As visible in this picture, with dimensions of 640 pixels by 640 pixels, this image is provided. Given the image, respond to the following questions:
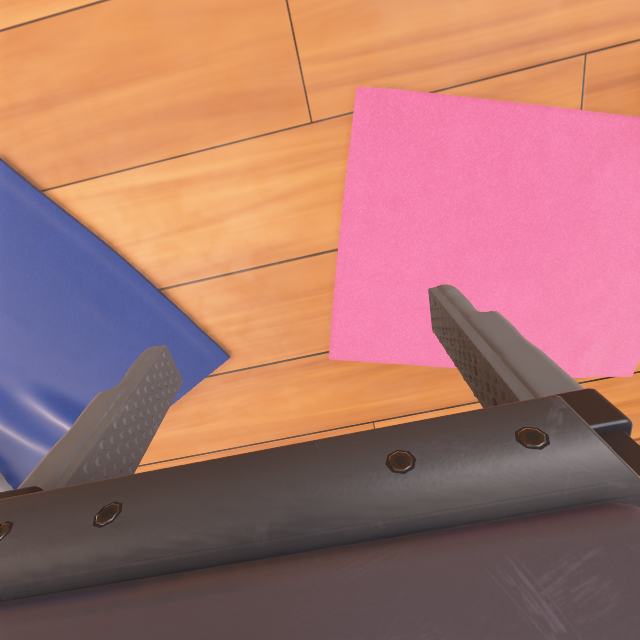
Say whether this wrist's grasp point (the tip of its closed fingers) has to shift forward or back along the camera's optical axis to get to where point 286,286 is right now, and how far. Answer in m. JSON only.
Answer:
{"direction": "forward", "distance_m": 0.212}

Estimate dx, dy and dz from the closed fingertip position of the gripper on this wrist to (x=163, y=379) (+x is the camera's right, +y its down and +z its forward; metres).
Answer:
(-0.054, 0.017, -0.008)

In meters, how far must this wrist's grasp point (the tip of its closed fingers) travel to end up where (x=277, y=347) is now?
0.25

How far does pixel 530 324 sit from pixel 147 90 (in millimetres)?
422

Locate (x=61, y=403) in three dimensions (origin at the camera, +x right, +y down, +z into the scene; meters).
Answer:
(-0.294, 0.095, 0.415)

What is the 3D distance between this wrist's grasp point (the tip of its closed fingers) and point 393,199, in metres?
0.23

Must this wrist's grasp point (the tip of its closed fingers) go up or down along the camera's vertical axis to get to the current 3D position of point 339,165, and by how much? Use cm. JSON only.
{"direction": "up", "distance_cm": 14.3}

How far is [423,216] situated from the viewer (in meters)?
0.34

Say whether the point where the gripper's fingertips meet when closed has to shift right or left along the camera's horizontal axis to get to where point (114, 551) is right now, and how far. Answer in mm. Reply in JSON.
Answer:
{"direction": "left", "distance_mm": 22}

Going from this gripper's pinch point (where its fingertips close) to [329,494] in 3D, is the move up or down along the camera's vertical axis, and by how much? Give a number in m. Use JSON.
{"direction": "down", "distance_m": 0.020}

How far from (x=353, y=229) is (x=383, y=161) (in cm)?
6.3

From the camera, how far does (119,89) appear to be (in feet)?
0.96

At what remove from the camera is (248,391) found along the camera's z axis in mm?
423

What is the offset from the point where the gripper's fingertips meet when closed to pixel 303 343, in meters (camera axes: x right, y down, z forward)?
(-0.009, 0.018, 0.242)

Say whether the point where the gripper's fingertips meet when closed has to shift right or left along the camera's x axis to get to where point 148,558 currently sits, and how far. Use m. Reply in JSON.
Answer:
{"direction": "left", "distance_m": 0.016}

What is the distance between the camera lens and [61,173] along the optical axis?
31.8 centimetres

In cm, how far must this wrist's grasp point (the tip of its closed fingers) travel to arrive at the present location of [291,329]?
23.5

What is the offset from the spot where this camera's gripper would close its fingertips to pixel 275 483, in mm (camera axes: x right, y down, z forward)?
(2, 20, -95)

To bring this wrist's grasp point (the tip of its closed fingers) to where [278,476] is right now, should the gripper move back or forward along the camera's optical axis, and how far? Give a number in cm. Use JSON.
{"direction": "back", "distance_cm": 9.4}

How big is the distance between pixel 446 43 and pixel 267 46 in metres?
0.14
